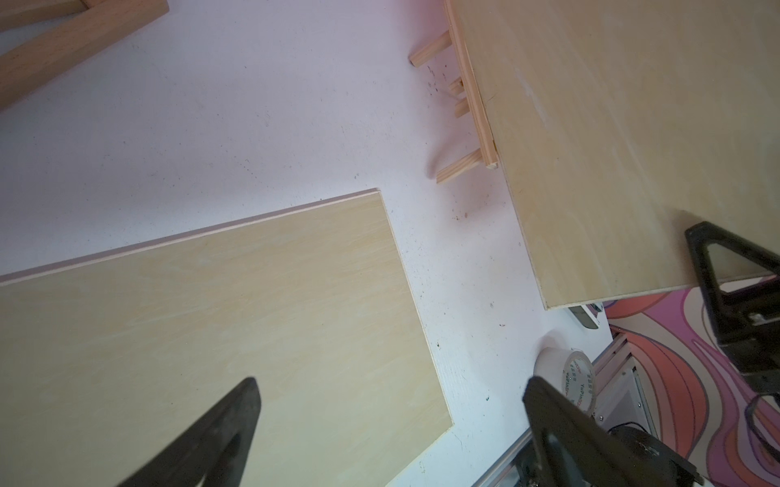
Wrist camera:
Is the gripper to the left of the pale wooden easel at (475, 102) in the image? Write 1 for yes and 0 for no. 1
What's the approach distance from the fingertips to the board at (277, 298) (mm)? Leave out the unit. 159
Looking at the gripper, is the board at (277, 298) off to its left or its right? left
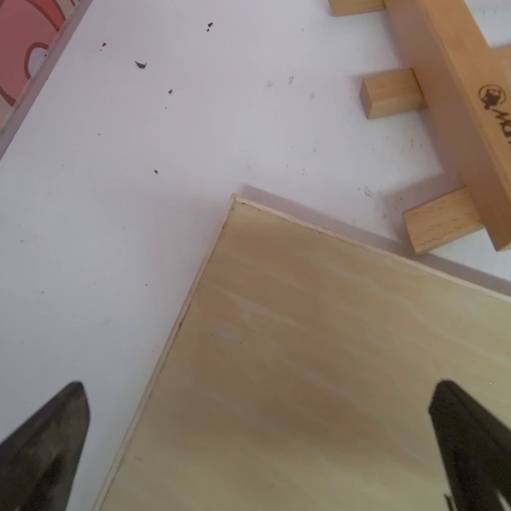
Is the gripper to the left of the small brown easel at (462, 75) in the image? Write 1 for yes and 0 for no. 1
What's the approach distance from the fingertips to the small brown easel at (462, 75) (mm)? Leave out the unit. 101
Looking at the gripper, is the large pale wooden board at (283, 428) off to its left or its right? right
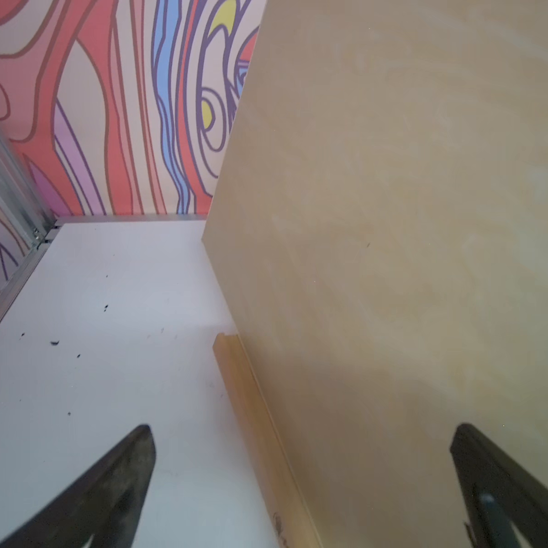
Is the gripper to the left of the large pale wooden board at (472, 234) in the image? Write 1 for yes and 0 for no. 1
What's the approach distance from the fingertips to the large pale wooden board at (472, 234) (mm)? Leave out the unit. 50
